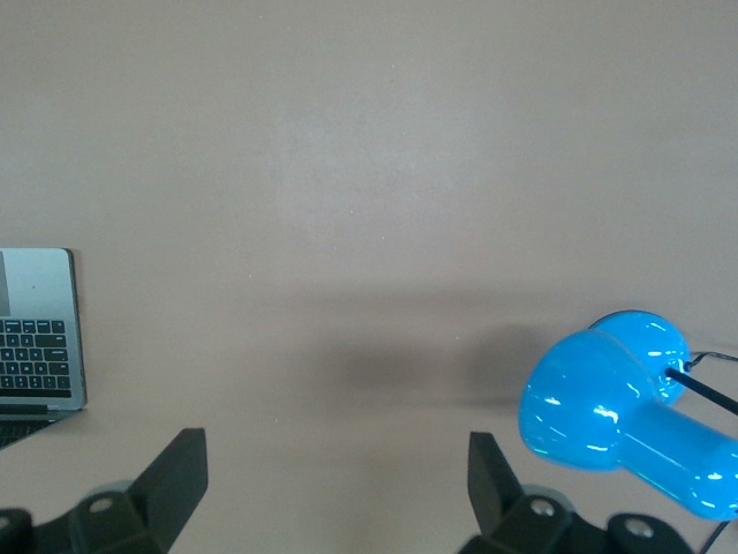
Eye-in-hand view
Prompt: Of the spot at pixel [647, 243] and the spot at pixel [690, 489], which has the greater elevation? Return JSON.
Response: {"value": "spot at pixel [690, 489]"}

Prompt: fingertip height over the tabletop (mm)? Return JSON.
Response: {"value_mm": 392}

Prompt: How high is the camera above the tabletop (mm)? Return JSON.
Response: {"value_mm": 546}

